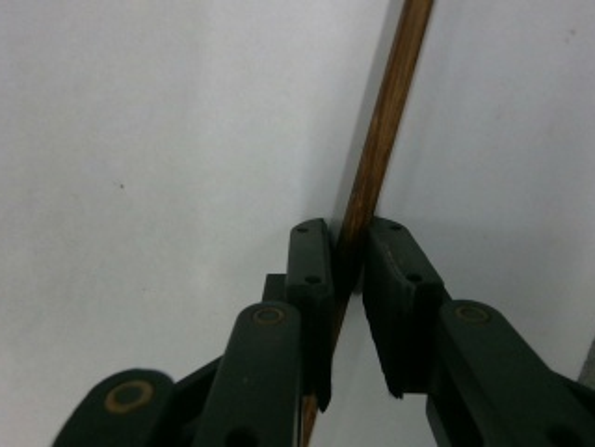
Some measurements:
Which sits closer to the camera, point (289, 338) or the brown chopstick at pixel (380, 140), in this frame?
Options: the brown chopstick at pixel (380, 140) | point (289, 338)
point (289, 338)
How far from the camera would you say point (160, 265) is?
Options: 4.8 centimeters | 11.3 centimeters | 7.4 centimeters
11.3 centimeters
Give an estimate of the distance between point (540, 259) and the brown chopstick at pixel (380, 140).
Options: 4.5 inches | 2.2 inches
2.2 inches
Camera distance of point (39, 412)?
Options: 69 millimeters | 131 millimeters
131 millimeters
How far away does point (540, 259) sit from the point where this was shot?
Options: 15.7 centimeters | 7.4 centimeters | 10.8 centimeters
10.8 centimeters
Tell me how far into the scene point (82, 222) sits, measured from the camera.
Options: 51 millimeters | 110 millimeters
110 millimeters
